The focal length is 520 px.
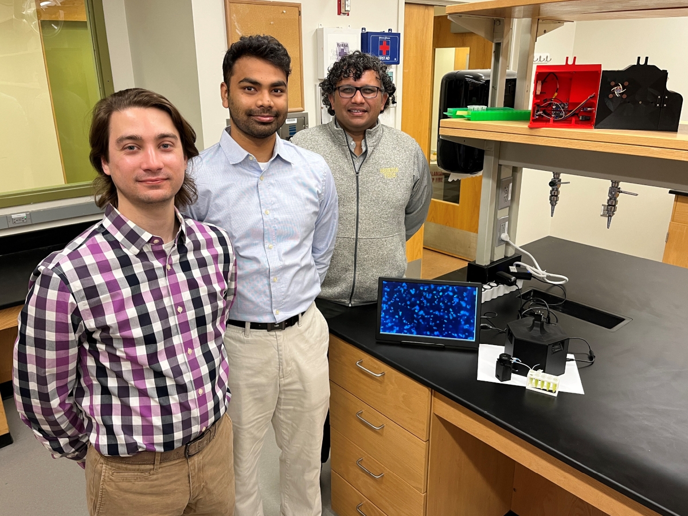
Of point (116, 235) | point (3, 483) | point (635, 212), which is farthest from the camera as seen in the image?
point (635, 212)

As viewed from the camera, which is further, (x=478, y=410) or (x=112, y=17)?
(x=112, y=17)

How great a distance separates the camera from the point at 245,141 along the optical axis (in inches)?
59.8

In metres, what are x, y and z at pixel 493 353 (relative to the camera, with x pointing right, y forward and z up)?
(0.46, 1.57, -0.29)

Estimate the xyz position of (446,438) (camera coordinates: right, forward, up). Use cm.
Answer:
(32, 158, -55)

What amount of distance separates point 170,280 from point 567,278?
1.54m

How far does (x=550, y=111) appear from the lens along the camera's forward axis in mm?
1536

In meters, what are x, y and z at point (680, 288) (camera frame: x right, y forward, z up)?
(1.34, 2.05, -0.12)

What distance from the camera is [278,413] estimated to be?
5.63 feet

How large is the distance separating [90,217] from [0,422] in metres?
1.14

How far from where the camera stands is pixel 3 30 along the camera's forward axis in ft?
8.42

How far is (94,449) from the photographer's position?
1.23 m

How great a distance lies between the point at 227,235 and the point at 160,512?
2.32ft

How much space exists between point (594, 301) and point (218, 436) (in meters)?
1.42

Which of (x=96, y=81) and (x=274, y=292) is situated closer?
(x=274, y=292)

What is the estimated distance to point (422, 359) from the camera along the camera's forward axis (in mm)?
1565

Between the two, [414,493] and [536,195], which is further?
[536,195]

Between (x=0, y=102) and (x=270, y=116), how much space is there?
6.40ft

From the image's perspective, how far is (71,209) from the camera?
284cm

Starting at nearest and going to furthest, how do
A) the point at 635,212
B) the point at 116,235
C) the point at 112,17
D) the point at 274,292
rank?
the point at 116,235
the point at 274,292
the point at 112,17
the point at 635,212

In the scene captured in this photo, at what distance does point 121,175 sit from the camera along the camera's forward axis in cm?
114

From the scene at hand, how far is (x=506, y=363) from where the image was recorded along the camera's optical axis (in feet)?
4.66

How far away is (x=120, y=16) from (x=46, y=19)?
374 mm
